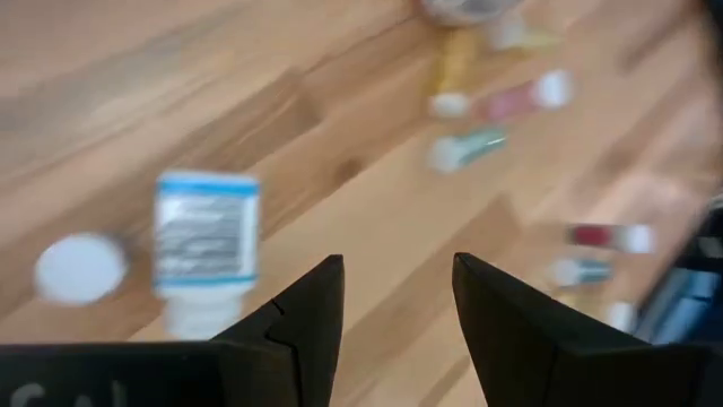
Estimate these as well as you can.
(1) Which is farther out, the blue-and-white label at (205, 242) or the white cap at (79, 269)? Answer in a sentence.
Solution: Checking the blue-and-white label at (205, 242) against the white cap at (79, 269), the farther from the camera turns out to be the blue-and-white label.
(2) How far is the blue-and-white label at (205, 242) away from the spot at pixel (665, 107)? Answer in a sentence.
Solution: The blue-and-white label at (205, 242) and the spot at pixel (665, 107) sit about 54.6 centimeters from each other.
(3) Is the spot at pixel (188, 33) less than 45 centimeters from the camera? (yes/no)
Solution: yes
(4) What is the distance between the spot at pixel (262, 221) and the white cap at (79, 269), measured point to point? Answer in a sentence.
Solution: Taking depth into account, the spot at pixel (262, 221) and the white cap at (79, 269) are 10.4 centimeters apart.
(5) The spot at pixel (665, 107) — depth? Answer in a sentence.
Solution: The z-distance from the camera to the spot at pixel (665, 107) is 45.1 centimeters.
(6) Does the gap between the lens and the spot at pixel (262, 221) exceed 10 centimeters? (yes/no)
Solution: yes
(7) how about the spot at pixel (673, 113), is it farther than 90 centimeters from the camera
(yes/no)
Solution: no
